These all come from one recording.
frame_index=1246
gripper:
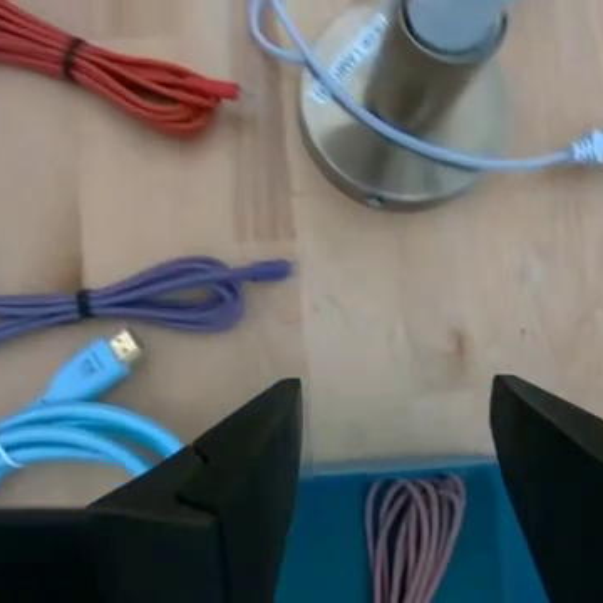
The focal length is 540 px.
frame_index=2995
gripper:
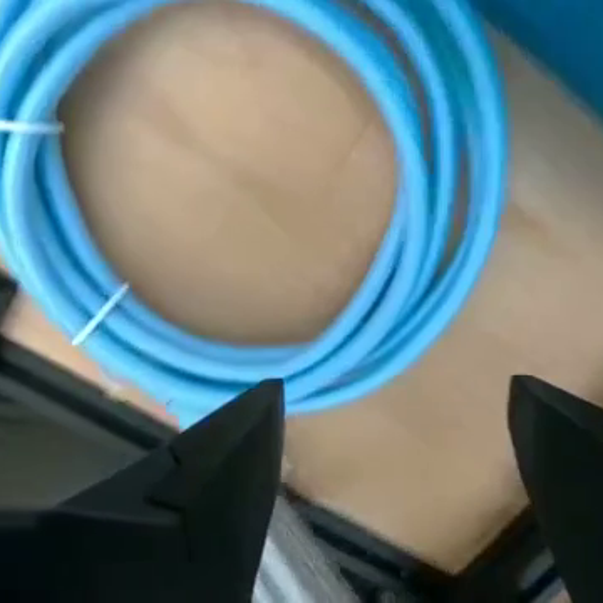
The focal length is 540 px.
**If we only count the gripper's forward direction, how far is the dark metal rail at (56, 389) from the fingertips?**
The approach depth from the fingertips to the dark metal rail at (56, 389) is about 0.063 m.

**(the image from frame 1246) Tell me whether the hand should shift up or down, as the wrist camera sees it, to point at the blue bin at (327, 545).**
In the camera picture, the vertical way to aim at the blue bin at (327, 545) is down.

